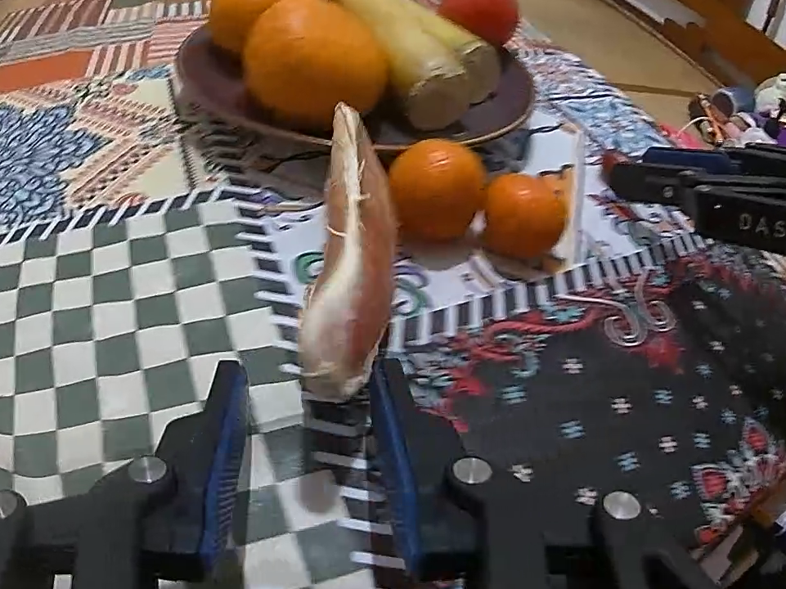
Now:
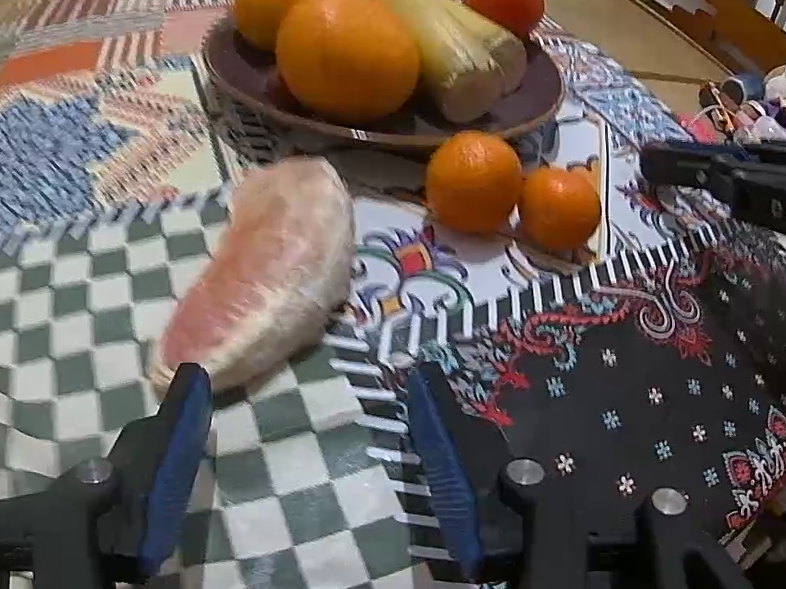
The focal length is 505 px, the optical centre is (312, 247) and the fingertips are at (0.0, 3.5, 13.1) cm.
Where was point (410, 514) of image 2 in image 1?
[356, 520]
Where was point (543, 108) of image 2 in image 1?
[514, 116]
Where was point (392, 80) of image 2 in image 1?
[358, 88]
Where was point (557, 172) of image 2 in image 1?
[523, 179]
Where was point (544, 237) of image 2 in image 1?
[508, 244]
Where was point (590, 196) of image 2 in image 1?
[555, 203]
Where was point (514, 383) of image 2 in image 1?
[471, 390]
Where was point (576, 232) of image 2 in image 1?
[540, 239]
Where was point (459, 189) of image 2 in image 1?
[417, 195]
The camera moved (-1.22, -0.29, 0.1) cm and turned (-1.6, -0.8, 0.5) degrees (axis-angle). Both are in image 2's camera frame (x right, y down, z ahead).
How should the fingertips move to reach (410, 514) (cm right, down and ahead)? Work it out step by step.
Same point in image 1: (356, 520)
Lens distortion: too large to triangulate
Depth ≈ 11.5 cm
Right of the camera ≈ 2.5 cm
Down from the camera ≈ 6.9 cm
From the fingertips = (right, down, depth) - fingertips = (2.5, 6.9, 11.5) - (0.0, 3.5, 13.1) = (2.5, 3.4, -1.6) cm
Between the fingers? no
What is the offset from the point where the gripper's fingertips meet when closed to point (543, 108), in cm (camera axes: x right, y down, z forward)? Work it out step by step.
Same point in image 1: (514, 116)
Lens distortion: too large to triangulate
Depth ≈ 21.6 cm
Right of the camera ≈ 11.0 cm
Down from the camera ≈ -6.6 cm
From the fingertips = (right, down, depth) - fingertips = (11.0, -6.6, 21.6) - (0.0, 3.5, 13.1) = (11.0, -10.1, 8.5) cm
Between the fingers? no
